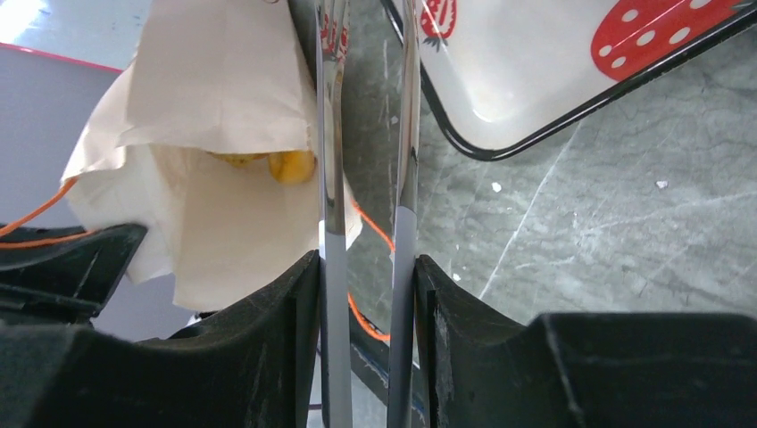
Q1. Relative to the bag located at (212, 93), is the strawberry-print tray located at (532, 61) on the left or the right in the image?
A1. right

Q2. With a forward move of 300 millimetres, do the fingertips end up short of where they'd be level with the bag located at (212, 93)? Write 1 for yes and 0 for no.
A2. 0

